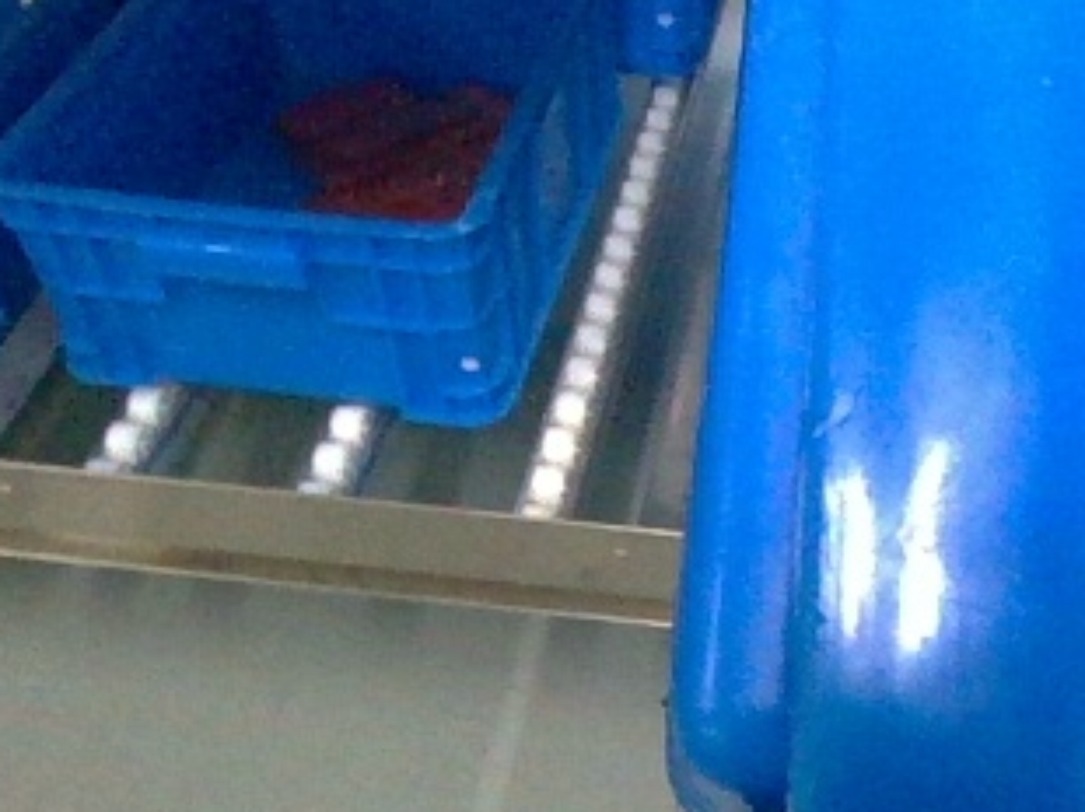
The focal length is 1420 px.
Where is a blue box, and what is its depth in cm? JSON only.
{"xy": [393, 316], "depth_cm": 85.9}
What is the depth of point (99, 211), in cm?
82.8
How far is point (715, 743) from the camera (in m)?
0.073
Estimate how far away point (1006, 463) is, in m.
0.067
